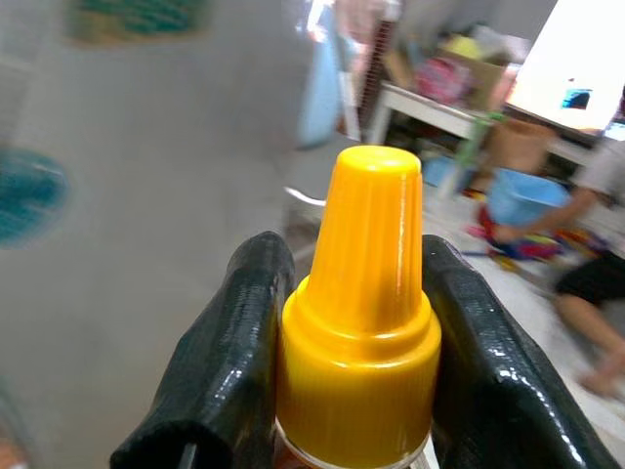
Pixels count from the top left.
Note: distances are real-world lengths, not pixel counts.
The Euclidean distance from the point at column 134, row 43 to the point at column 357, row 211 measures 300 millimetres.
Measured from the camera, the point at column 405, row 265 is 62 millimetres away.
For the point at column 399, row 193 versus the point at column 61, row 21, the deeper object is the point at column 61, row 21.
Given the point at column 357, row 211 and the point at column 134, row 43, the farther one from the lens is the point at column 134, row 43.
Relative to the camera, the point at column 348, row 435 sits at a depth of 64 millimetres.
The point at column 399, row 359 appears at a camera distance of 62 millimetres.
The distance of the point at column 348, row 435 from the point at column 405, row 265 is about 30 millimetres.
